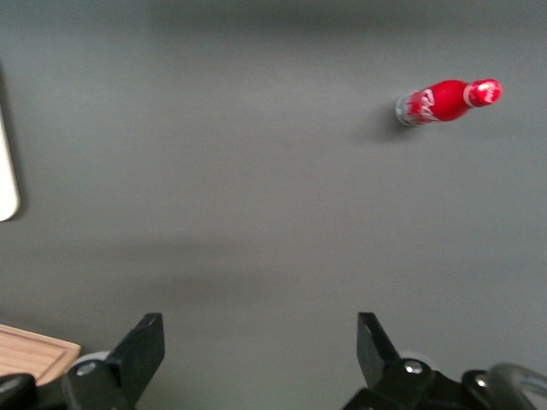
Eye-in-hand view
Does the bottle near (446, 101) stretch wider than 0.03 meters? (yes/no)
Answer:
Yes.
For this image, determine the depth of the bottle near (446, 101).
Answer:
About 39.4 centimeters from the camera.
